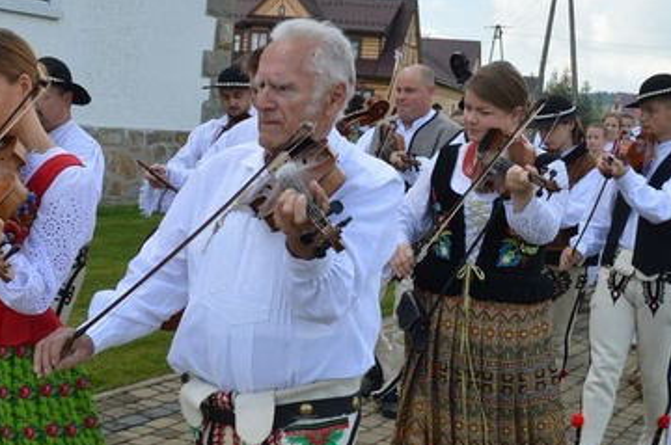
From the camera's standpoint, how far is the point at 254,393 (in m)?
2.85

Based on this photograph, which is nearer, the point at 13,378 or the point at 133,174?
the point at 13,378

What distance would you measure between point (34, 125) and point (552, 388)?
8.51ft

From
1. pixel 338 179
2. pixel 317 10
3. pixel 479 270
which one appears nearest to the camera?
pixel 338 179

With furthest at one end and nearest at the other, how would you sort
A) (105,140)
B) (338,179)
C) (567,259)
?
1. (105,140)
2. (567,259)
3. (338,179)

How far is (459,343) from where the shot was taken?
4758 millimetres

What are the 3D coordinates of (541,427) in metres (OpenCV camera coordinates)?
(0.86, 0.86, 4.85)

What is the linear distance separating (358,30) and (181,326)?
4414 cm

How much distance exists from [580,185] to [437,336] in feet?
7.73

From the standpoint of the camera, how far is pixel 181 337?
295 cm

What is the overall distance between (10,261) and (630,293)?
14.1ft

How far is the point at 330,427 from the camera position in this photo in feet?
9.62

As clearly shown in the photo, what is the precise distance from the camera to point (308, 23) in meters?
2.96

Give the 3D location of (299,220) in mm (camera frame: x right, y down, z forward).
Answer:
(-79, -4, 2461)

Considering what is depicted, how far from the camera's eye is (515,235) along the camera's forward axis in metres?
4.74

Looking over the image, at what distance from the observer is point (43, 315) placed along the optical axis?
11.1ft

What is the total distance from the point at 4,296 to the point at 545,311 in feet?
8.47

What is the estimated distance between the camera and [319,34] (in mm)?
2903

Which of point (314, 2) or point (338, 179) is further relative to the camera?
point (314, 2)

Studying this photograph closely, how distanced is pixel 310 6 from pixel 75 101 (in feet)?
141

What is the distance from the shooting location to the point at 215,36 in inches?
646

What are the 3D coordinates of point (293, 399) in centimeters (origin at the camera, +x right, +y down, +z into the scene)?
(-11, 45, 288)
